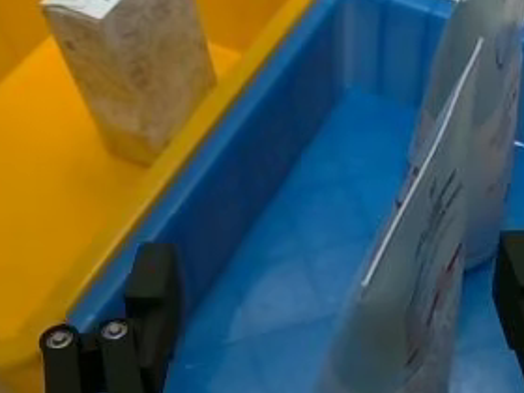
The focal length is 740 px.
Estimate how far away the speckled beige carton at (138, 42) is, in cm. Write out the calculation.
Real span ≈ 6.4 cm
Edge pixels: (71, 74), (199, 14)
Apparent span = √((199 - 71)² + (74 - 14)²) = 141 px
Depth = focal length · real span / apparent span = 740 · 6.4 / 141 = 33.6 cm
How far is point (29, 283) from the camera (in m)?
0.35
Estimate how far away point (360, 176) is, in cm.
37.5
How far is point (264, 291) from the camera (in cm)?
34.0
